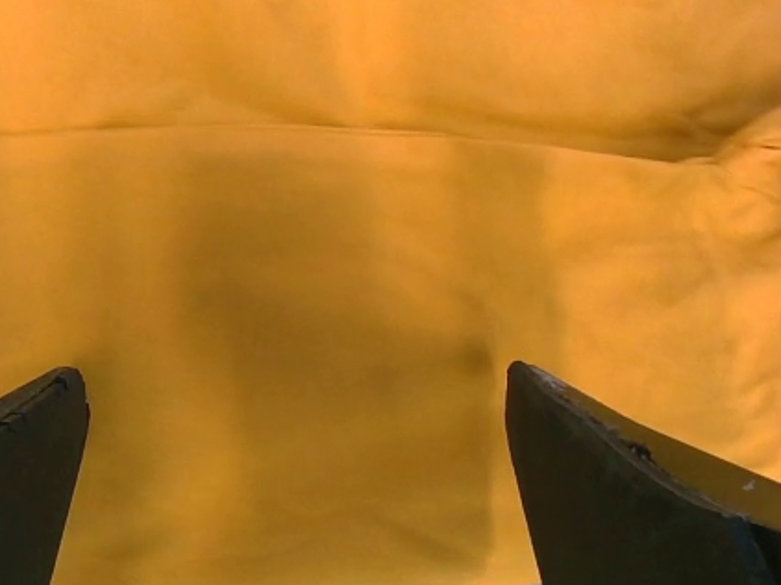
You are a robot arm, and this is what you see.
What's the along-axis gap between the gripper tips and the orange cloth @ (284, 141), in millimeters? Moving straight along its axis, the tool tip reaches the level of the orange cloth @ (284, 141) after 46 millimeters.
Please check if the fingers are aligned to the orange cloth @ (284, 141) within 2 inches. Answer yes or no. yes
